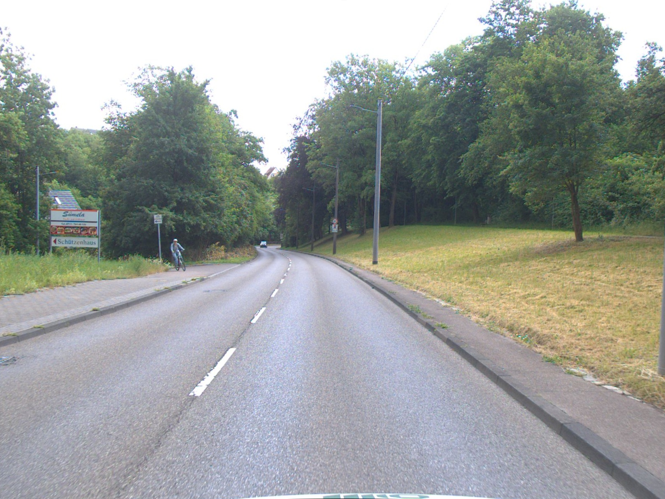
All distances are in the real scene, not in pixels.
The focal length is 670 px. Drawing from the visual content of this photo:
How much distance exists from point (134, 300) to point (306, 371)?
9.66 metres

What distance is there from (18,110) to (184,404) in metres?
60.1

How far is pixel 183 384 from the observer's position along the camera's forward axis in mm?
7302

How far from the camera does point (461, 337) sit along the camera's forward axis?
34.1 ft

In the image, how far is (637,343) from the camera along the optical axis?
866cm

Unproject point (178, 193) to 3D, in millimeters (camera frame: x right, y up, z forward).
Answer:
(-10198, 3523, 44681)

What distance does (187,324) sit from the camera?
1259 centimetres

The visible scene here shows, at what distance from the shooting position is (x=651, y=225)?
3568cm

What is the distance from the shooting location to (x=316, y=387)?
7250mm

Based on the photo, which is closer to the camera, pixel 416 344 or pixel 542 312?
pixel 416 344

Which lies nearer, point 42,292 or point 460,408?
point 460,408

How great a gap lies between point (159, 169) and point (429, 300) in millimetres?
32117

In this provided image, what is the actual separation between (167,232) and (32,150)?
22754 millimetres

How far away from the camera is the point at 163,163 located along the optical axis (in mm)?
43931

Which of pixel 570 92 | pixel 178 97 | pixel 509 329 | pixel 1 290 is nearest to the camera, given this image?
pixel 509 329

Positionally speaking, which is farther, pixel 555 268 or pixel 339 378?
pixel 555 268

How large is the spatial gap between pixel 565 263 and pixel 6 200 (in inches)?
2006

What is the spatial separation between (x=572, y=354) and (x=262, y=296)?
1169cm

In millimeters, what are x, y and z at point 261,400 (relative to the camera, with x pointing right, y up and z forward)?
(-700, -1408, 6603)

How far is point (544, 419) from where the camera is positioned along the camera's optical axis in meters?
5.96

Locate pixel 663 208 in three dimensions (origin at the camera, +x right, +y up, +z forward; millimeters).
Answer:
(17068, 2029, 34413)

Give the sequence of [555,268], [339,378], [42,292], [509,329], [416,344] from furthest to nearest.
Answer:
[555,268] → [42,292] → [509,329] → [416,344] → [339,378]

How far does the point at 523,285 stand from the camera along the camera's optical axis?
1732 centimetres
